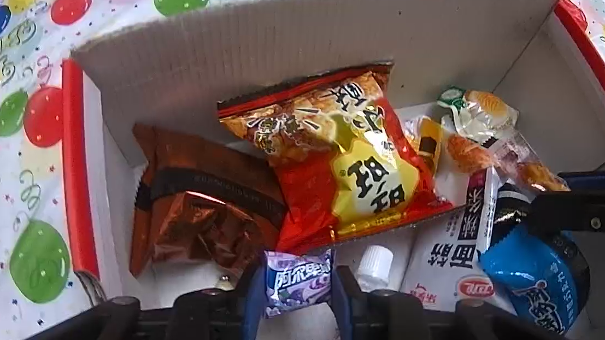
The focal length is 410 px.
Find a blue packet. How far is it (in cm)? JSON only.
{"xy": [536, 283], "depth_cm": 17.4}
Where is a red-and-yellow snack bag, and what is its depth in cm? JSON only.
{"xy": [353, 163], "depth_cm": 18.5}
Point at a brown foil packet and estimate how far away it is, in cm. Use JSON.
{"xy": [200, 212], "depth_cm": 18.4}
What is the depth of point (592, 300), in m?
0.222
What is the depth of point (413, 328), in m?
0.085
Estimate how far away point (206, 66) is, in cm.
18.7
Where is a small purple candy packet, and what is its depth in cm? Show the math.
Position in the image: (296, 283)
Opposite edges: (296, 255), (297, 310)
Size in pixels = sqrt((297 - 296)**2 + (310 - 255)**2) = 55 px
Real size ~ 2.2 cm
Depth = focal length * real size / size in pixels = 410 * 2.2 / 55 = 16.4 cm
